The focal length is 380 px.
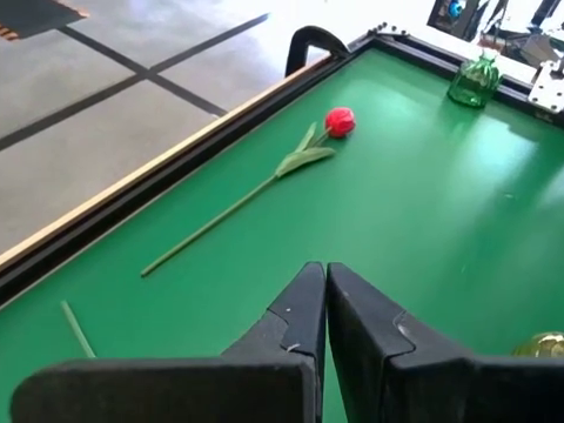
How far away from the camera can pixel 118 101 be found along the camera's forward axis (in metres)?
1.883

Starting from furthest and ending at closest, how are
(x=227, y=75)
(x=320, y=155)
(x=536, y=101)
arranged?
1. (x=227, y=75)
2. (x=536, y=101)
3. (x=320, y=155)

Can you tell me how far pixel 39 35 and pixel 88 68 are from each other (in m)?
0.468

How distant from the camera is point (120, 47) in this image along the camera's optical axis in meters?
2.221

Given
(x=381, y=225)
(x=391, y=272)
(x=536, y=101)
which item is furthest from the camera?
(x=536, y=101)

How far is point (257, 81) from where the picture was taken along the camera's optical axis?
2.143 m

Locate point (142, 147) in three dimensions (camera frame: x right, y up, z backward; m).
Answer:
(-0.613, 0.282, -1.689)

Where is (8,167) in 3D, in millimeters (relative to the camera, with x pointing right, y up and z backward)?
(-1096, 177, -1536)

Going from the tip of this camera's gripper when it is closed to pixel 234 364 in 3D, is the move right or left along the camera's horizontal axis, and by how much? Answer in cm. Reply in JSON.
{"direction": "left", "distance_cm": 1.7}

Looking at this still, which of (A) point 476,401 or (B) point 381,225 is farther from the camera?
(B) point 381,225

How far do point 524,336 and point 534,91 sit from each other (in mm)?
462

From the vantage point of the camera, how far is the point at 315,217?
1.349 feet

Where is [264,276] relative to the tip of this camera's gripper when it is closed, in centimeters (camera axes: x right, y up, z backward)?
(-2.8, -4.1, -24.7)

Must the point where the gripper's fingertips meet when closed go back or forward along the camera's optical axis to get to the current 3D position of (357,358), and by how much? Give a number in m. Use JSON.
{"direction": "back", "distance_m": 0.037}

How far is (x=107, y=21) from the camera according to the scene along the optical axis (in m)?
2.417

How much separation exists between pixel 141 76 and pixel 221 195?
1.901 meters

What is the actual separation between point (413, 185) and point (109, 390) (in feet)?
1.529

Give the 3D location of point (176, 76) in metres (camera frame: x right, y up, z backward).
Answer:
(-0.572, 0.733, -2.084)

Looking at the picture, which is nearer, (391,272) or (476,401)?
(476,401)

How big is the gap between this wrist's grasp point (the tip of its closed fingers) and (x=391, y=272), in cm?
28.6

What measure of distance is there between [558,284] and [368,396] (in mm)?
425

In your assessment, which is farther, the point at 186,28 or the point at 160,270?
the point at 186,28

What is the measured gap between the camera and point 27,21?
229.8 centimetres

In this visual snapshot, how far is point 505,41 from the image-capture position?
2.171m

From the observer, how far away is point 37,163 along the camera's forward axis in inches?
61.45

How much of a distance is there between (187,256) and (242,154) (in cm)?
15.7

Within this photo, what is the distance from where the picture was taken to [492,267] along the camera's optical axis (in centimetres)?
39.3
